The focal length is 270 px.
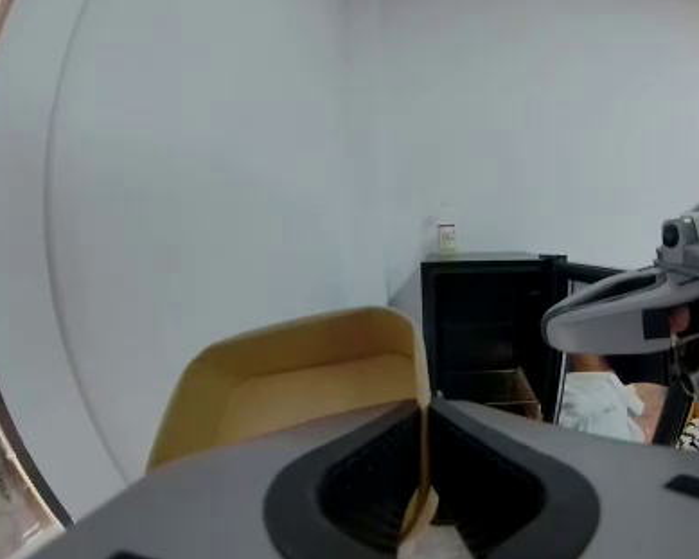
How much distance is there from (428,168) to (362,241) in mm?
390

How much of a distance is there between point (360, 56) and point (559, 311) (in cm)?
126.4

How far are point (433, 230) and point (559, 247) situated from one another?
509mm

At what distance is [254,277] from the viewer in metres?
0.600

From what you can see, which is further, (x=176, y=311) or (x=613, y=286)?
(x=176, y=311)

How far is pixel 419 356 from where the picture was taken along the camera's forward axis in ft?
0.395

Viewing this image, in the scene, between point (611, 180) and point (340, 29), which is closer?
point (611, 180)

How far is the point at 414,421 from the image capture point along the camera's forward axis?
3.69 inches

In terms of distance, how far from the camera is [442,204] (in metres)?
0.935

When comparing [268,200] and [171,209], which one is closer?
[171,209]

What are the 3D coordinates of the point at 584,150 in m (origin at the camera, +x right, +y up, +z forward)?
(0.881, 0.511, 0.724)

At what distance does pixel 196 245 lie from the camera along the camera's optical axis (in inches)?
18.29

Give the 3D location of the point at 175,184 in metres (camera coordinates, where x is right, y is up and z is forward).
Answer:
(-0.292, 0.150, 0.416)

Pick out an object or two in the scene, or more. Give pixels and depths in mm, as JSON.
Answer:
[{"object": "container", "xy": [295, 380], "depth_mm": 169}]

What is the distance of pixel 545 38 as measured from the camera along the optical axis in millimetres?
684

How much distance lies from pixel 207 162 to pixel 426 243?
31.12 inches

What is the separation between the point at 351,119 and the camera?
100.1 cm

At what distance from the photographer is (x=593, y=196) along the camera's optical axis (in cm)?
74.3
